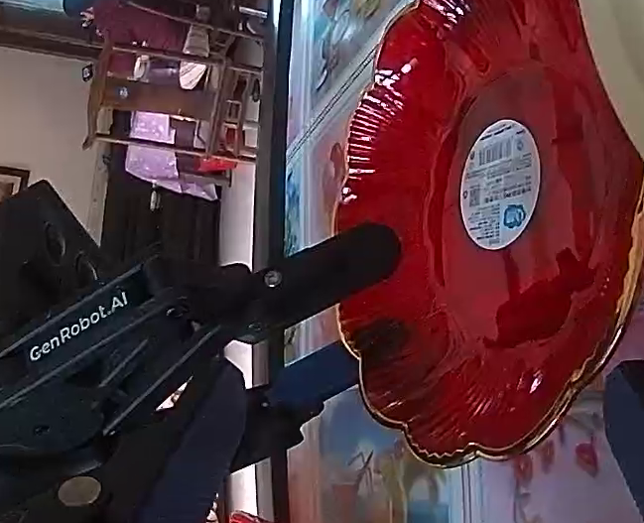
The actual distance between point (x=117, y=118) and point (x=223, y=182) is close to 184 cm.
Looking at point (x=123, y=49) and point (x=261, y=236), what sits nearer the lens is point (x=261, y=236).
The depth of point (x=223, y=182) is 429 cm.
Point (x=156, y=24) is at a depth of 280 cm.
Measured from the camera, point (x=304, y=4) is 42 cm away.
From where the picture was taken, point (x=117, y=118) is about 245 cm away.
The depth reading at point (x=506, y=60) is 19 cm.
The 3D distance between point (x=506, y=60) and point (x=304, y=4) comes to 28 cm.
